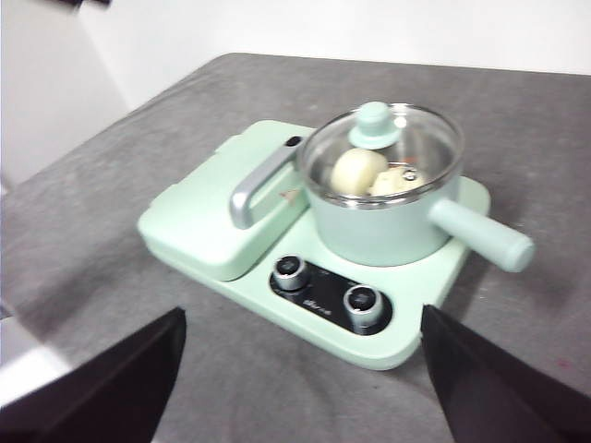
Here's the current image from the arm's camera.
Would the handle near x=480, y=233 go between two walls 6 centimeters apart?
yes
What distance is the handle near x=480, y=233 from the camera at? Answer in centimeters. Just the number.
34.2
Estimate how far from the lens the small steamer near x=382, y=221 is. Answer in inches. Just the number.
14.5
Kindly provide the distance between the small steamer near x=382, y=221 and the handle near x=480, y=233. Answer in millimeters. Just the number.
80
